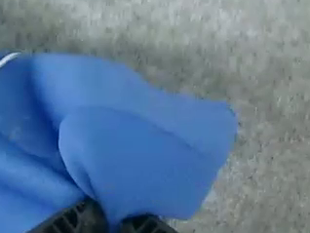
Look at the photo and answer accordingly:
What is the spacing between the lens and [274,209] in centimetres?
26.3

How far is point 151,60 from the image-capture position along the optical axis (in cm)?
24.6

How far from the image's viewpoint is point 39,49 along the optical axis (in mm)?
234

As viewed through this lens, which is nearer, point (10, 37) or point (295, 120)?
point (10, 37)

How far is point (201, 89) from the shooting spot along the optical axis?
0.826 ft

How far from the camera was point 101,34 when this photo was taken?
241 millimetres

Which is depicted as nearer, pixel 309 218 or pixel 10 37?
pixel 10 37

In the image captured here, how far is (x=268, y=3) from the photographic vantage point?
259 millimetres

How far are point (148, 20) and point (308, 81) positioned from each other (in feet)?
0.334

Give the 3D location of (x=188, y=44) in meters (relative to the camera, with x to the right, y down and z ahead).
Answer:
(0.019, -0.041, 0.250)

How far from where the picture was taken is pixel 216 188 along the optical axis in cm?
25.4

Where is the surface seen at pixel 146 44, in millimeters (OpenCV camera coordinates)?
(-5, -40, 246)

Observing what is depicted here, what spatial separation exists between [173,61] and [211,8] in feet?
0.120

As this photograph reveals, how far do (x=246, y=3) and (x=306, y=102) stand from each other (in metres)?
0.069

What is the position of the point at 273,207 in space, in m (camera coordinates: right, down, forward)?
(0.071, 0.055, 0.263)

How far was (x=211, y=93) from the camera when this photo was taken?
0.830ft

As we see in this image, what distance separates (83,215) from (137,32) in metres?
0.143

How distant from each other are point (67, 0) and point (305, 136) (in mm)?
158

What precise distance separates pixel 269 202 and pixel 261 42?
0.094 m

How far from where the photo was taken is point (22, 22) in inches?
9.13
